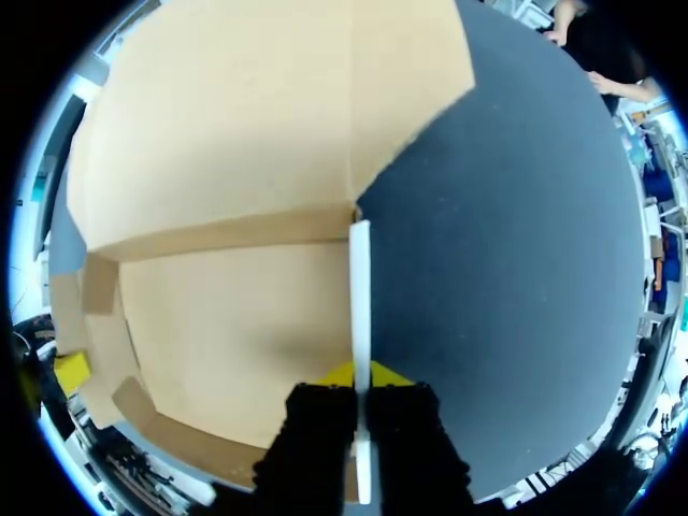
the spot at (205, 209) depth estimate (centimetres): 10.1
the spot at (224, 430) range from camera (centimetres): 10.5
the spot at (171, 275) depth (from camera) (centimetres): 9.9
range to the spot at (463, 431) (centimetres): 11.7
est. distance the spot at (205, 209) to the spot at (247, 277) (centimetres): 4.8
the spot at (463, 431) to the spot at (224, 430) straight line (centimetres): 16.5
